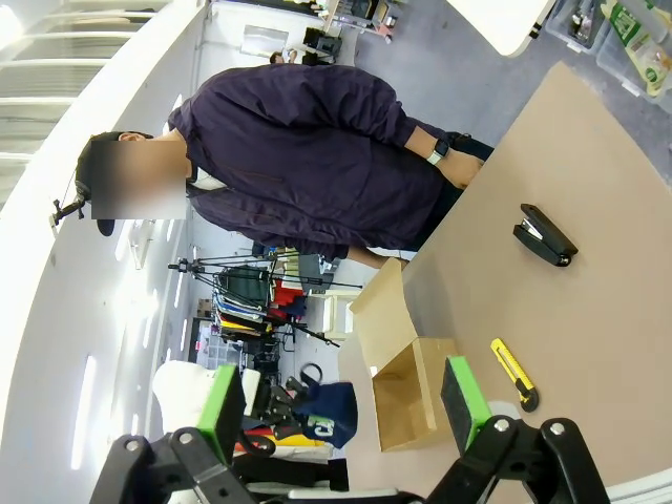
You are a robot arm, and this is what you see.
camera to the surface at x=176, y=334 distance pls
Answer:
Around 5.44 m
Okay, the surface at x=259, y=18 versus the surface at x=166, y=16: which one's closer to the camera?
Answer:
The surface at x=166, y=16
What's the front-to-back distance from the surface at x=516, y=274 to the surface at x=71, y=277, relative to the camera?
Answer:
Around 2.08 m
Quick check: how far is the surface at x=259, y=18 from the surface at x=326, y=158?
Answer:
Around 4.52 m
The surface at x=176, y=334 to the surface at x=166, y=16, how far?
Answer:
Around 4.47 m
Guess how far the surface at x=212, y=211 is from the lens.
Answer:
Around 0.94 m
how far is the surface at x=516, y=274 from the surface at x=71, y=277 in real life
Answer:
Around 3.26 m
